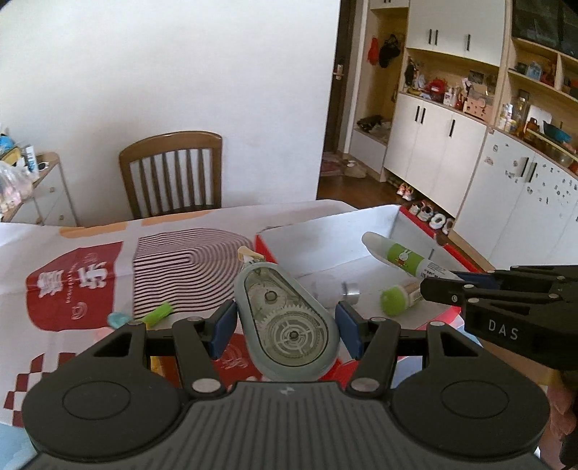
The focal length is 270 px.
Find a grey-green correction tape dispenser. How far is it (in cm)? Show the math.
Position in the image: (285, 322)
Endpoints: (249, 356), (308, 293)
Span in the image = sqrt((308 - 249)^2 + (356 - 293)^2) = 86 px
Physical span ≈ 4.6 cm
Distance from the camera = focal length * physical span / span in the image = 270 * 4.6 / 86 = 14.4 cm
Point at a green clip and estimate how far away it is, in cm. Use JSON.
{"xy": [159, 313], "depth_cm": 34.8}
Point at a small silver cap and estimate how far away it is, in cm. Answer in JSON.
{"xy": [351, 289], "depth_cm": 39.2}
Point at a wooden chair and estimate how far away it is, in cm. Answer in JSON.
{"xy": [172, 174], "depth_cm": 112.5}
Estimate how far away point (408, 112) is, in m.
2.073
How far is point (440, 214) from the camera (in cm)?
202.8
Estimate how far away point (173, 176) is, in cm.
113.2
